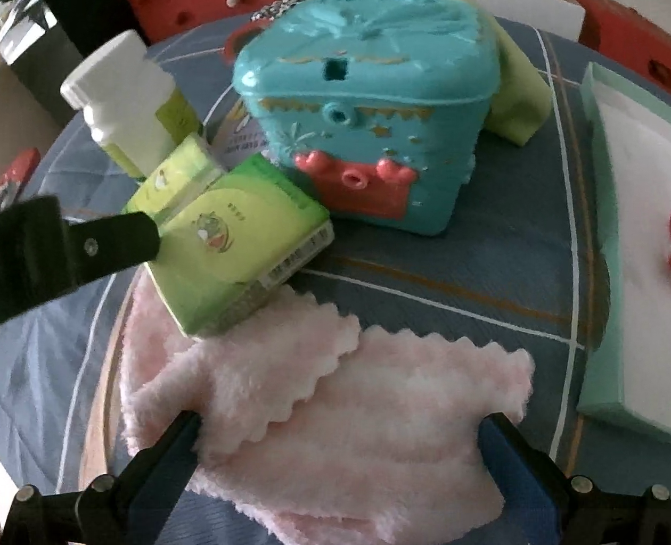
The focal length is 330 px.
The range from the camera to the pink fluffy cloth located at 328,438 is 9.5 cm.
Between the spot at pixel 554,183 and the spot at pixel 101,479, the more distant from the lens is the spot at pixel 554,183.
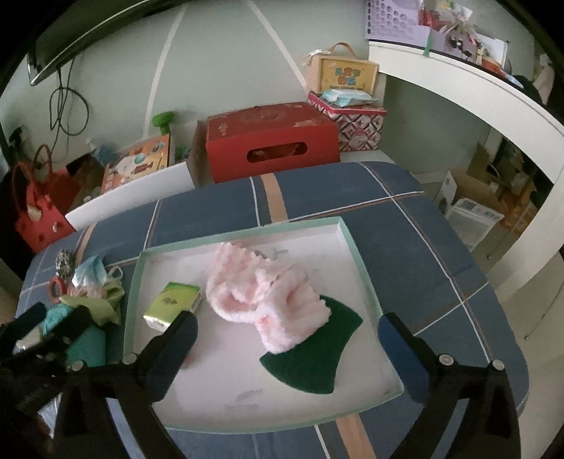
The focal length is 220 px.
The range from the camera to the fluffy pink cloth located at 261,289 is 20.8 cm.
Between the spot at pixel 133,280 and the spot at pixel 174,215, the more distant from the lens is the spot at pixel 174,215.
